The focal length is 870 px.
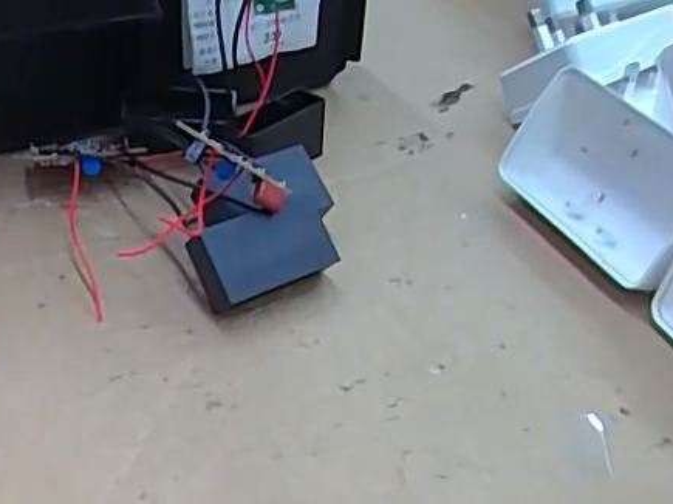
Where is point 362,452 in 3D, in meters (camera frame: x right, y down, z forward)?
(0.008, 0.062, 0.269)

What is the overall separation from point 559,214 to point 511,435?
0.404ft

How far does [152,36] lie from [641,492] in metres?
0.252

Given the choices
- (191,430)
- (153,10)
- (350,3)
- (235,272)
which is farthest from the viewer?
(350,3)

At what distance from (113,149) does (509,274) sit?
0.170 m

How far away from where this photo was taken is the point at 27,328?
30.3 centimetres

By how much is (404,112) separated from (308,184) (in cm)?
11.7

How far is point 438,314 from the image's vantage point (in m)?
0.321

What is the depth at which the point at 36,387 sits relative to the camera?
0.283 metres

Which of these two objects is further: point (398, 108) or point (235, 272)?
point (398, 108)

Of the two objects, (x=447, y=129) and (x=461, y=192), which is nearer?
(x=461, y=192)

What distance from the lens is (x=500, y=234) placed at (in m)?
0.364

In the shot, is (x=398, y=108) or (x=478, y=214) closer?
(x=478, y=214)

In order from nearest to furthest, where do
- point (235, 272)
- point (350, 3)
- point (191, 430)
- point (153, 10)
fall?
point (191, 430) → point (235, 272) → point (153, 10) → point (350, 3)

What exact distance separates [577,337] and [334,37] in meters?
0.203

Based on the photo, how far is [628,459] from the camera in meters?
0.273

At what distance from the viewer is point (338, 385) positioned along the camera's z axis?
289 mm

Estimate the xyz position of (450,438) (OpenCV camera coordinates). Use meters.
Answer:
(0.036, 0.059, 0.277)

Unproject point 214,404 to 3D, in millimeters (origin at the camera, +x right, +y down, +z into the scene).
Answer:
(-39, 49, 279)

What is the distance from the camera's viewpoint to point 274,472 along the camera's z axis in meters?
0.261

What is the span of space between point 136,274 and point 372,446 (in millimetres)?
115

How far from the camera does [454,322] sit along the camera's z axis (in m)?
0.317

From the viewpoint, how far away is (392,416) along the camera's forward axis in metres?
0.282
